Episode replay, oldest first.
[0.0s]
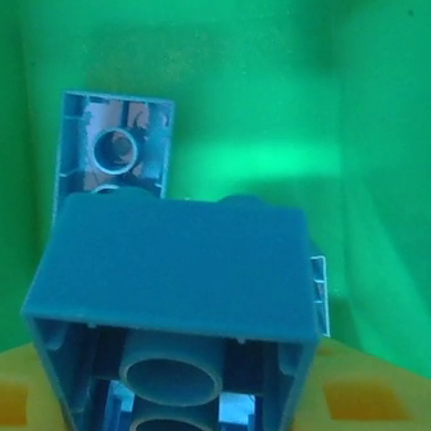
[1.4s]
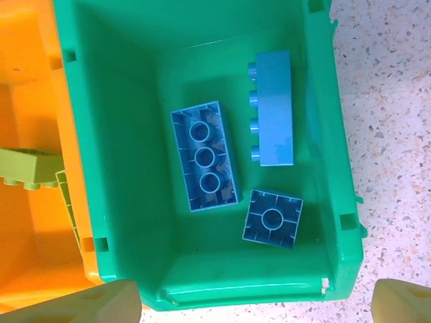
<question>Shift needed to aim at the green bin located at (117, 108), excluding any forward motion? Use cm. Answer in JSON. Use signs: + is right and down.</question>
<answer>{"right_cm": -7.2, "down_cm": -3.6}</answer>
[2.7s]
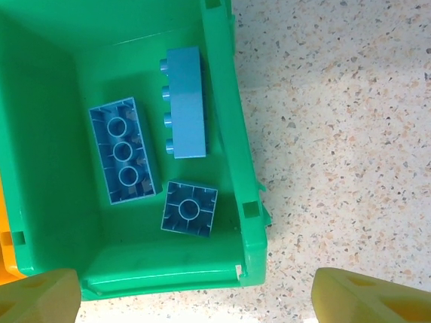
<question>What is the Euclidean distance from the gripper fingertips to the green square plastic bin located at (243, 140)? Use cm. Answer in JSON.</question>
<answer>{"result_cm": 6.2}</answer>
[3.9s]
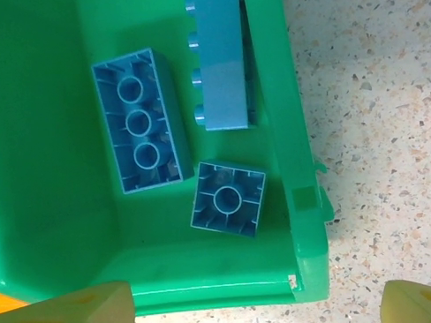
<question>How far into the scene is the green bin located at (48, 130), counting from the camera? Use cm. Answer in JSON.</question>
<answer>{"result_cm": 15.0}</answer>
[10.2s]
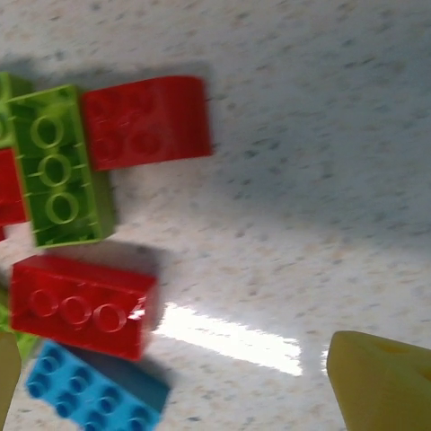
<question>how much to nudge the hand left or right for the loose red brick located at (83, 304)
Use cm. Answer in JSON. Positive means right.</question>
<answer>{"right_cm": -3.8}</answer>
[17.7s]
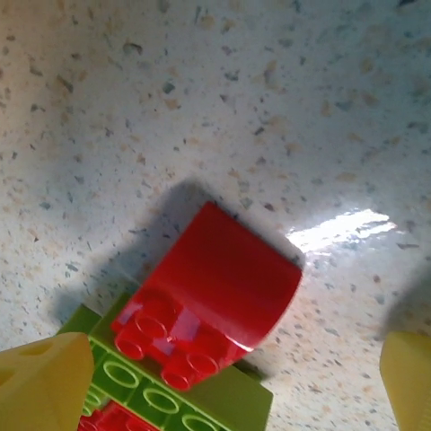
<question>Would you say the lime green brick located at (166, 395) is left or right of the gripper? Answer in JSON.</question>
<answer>{"result": "left"}</answer>
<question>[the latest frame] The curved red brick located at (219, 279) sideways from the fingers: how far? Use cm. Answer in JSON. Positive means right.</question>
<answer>{"right_cm": -0.4}</answer>
